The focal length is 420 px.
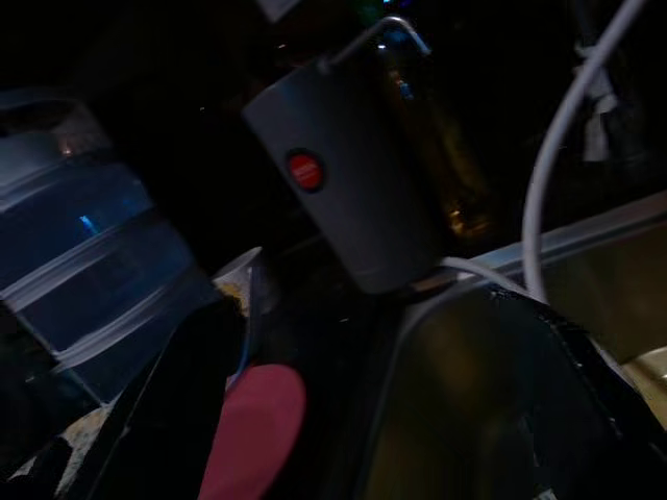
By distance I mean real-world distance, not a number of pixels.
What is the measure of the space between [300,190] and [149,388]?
0.353 m

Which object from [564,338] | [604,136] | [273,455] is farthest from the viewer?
[604,136]

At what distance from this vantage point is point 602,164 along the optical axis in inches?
15.23

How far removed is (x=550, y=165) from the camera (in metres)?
0.290

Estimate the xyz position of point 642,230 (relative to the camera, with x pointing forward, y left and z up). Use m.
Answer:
(0.339, -0.255, 0.009)

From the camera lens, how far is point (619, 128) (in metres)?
0.352

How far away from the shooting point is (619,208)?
1.166 ft

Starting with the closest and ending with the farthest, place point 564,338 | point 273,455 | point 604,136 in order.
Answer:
point 564,338 < point 273,455 < point 604,136

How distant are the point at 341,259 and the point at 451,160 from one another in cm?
15.3

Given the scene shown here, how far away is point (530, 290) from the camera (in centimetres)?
28.6

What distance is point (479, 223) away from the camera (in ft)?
1.427

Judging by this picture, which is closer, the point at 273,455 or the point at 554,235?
the point at 273,455

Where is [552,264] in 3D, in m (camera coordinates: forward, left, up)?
(0.374, -0.200, -0.020)

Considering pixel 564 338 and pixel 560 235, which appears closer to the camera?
pixel 564 338

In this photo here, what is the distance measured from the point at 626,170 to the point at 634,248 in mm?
72

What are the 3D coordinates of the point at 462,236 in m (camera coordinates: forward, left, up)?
(0.442, -0.139, 0.006)

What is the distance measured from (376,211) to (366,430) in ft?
0.645

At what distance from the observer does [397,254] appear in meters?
0.421

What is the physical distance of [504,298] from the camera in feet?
0.341

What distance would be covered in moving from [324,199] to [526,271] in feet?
0.647

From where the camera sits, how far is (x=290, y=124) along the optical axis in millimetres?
390

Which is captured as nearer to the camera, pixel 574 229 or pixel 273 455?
pixel 273 455

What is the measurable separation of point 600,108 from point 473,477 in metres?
0.356
